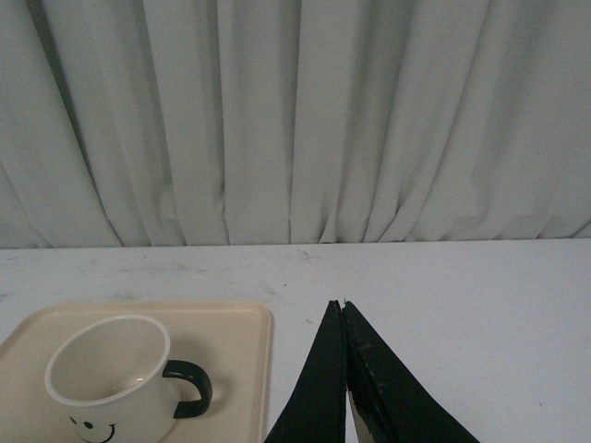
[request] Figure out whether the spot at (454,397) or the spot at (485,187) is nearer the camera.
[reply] spot at (454,397)
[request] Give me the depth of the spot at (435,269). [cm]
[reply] 55.6
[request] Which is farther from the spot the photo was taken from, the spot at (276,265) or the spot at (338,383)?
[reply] spot at (276,265)
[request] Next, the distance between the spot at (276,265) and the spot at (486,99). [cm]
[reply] 36.7
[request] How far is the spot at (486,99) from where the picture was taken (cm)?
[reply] 46.6
